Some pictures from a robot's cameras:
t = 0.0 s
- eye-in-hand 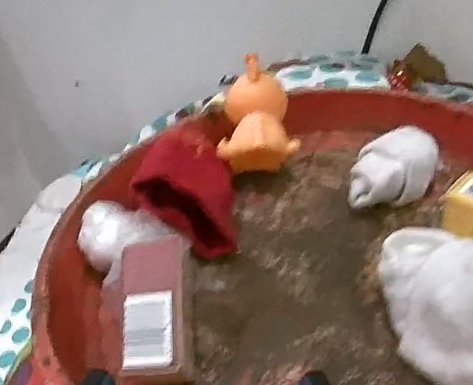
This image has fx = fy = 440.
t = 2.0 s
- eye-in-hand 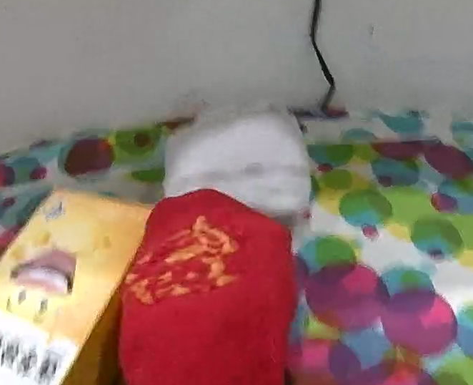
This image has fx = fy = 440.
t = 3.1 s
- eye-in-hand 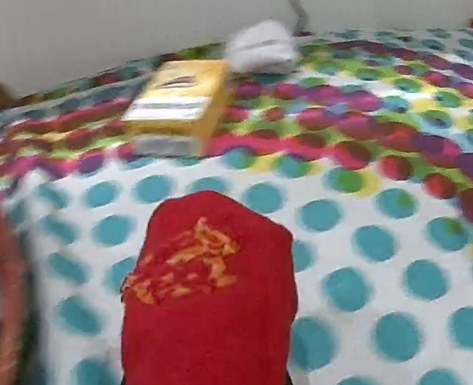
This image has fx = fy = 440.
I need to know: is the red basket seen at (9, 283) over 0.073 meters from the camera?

Yes.

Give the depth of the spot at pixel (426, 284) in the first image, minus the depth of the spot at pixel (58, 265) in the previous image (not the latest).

0.030 meters.

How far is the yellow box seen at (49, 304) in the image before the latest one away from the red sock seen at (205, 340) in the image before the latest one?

Approximately 0.067 meters.

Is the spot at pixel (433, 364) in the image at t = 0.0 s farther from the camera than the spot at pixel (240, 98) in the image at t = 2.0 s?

No.

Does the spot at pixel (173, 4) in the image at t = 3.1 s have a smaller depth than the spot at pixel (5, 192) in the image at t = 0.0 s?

Yes.

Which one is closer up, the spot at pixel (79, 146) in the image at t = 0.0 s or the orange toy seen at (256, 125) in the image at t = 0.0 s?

The orange toy seen at (256, 125) in the image at t = 0.0 s.

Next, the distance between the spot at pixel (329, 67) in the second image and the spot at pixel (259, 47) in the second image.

Approximately 0.040 meters.

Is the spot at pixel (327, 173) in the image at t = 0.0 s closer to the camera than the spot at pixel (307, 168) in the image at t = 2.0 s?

No.

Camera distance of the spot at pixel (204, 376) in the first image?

Approximately 0.193 meters.

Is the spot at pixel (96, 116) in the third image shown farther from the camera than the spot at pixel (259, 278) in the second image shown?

Yes.

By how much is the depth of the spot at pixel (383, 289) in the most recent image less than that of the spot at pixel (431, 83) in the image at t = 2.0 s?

0.036 meters.

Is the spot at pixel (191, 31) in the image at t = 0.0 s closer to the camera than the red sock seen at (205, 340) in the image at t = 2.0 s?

No.

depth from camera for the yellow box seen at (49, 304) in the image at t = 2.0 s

Approximately 0.128 meters.

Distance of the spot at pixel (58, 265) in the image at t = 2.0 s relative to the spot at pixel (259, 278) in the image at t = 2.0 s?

Approximately 0.076 meters.

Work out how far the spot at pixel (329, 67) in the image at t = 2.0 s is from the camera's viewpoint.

Approximately 0.228 meters.

